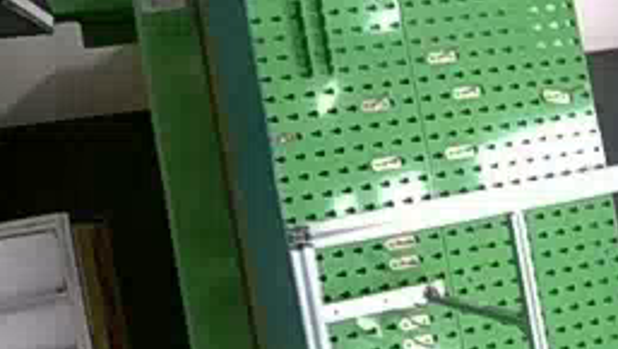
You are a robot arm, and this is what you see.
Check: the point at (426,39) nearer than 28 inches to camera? no
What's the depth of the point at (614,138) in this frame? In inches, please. 57.8 inches
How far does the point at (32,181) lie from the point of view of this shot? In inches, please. 46.8 inches
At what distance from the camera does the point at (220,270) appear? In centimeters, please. 47.7 centimeters
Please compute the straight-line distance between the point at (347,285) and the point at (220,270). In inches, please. 31.6 inches
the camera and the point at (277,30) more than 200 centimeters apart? no
